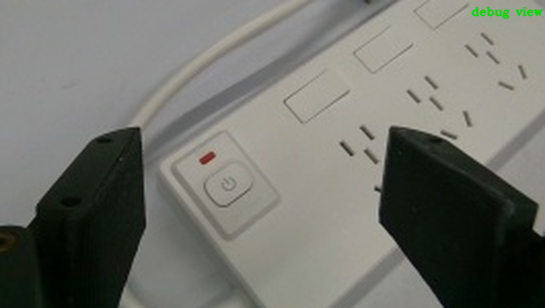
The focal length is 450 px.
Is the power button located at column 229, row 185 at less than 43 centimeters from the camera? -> yes
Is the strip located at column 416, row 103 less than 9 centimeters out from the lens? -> no
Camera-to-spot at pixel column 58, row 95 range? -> 20.4 centimeters
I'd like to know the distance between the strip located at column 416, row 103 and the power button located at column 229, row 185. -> 9.5 centimeters
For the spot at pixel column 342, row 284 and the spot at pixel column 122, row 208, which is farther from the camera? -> the spot at pixel column 342, row 284
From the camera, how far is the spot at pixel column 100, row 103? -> 20.6 centimeters
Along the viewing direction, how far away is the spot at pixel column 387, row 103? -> 20.5 centimeters
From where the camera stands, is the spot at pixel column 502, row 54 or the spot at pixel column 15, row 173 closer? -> the spot at pixel column 15, row 173
